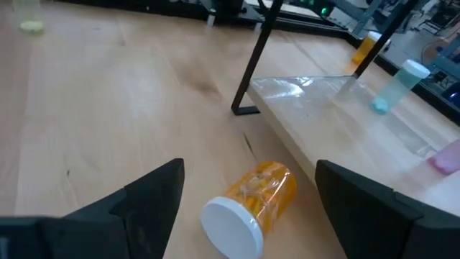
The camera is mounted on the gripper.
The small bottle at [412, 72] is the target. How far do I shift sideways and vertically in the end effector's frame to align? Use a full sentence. The alignment correction needed for the small bottle at [412, 72] in the gripper's own frame is 188 millimetres to the right and 26 millimetres up.
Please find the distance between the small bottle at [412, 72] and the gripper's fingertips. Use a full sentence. The small bottle at [412, 72] sits 249 millimetres from the gripper's fingertips.
